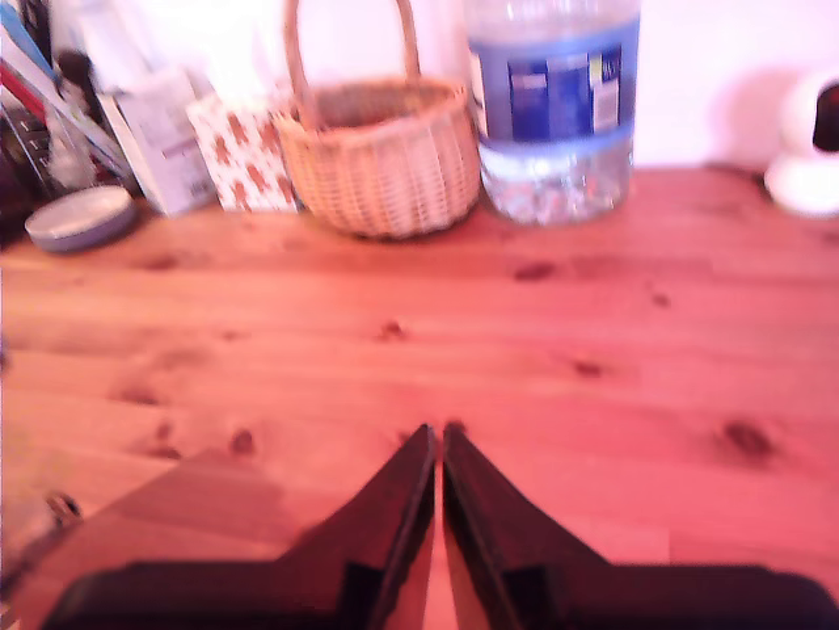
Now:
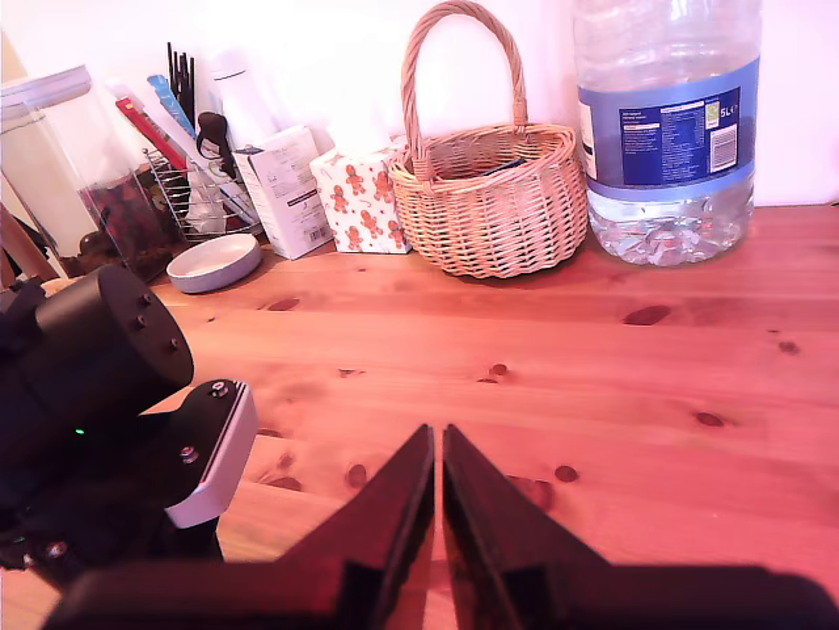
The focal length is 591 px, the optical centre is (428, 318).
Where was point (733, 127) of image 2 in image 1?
[615, 85]
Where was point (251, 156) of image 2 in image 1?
[119, 100]
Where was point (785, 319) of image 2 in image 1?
[659, 273]
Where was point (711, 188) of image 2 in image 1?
[594, 146]
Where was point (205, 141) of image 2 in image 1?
[65, 82]
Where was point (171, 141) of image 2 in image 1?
[25, 81]
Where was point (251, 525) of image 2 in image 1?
[125, 501]
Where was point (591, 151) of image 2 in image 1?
[482, 106]
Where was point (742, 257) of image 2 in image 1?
[622, 216]
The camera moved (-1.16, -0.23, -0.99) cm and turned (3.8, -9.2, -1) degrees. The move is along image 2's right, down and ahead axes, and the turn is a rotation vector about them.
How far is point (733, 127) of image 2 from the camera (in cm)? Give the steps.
Same point in image 1: (615, 85)
Lens distortion: small
With the camera's turn undone = (615, 85) rotated by (-3.8, 9.2, 1) degrees = (724, 120)
Disparity in x = 724 - 733 = -9 px, too small to triangulate
Depth ≈ 51.1 cm
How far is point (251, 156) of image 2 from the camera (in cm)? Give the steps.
Same point in image 1: (119, 100)
Lens distortion: small
With the camera's turn undone = (119, 100) rotated by (-3.8, 9.2, 1) degrees = (239, 152)
Disparity in x = 239 - 251 = -12 px
Pixels from centre = 239 - 428 = -189 px
Depth = (focal length * move right - pixels from centre * move ahead) / disparity = (591 * (-1.16) - (-189) * (-0.99)) / (-12) = (-685.56 - 187.11) / (-12) = -872.67 / (-12) = 72.7 cm
